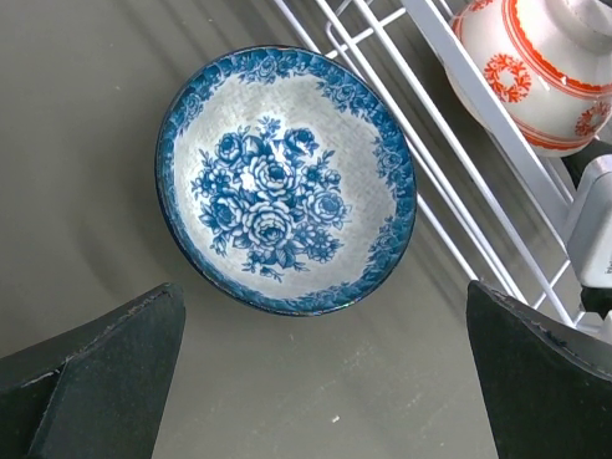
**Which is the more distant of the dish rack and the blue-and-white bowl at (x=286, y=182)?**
the dish rack

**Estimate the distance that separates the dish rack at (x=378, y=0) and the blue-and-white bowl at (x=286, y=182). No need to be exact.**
145 mm

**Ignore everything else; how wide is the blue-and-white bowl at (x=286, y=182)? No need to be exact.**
118 mm

